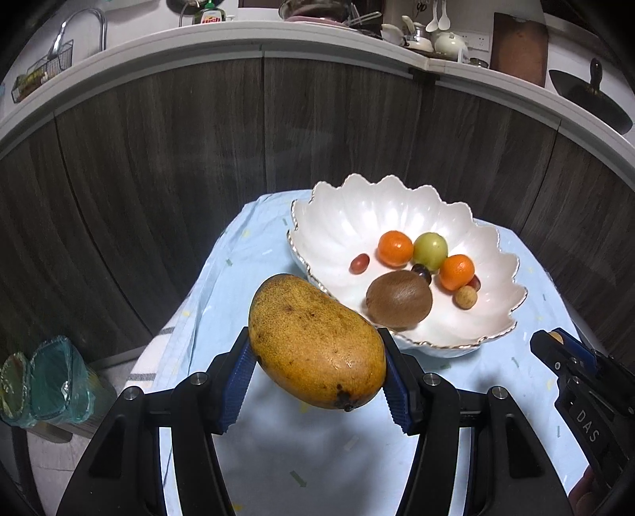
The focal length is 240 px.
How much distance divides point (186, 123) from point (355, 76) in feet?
1.171

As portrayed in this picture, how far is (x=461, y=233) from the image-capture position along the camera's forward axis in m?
0.312

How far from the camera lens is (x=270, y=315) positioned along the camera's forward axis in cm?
10.2

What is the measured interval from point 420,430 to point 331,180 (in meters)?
0.566

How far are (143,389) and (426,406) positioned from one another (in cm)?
22.5

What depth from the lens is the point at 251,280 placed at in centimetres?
26.6

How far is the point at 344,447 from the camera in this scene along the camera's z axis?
0.149 m

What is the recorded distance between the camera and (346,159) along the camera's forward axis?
0.540 m

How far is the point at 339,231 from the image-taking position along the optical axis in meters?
0.320

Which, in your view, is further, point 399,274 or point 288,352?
point 399,274

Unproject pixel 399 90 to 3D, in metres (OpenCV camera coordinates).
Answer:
(0.211, -0.448, 0.463)

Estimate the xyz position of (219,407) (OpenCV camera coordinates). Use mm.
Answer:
(-30, 43, 64)

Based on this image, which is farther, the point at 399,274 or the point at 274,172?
the point at 274,172

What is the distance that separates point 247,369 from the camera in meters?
0.095

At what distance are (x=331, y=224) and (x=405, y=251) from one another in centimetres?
10.1

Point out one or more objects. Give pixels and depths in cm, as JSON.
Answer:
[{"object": "pale blue cloth", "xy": [245, 278], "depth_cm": 26.7}]

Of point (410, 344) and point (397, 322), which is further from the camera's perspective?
point (397, 322)

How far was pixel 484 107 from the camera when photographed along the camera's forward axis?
36.3 centimetres
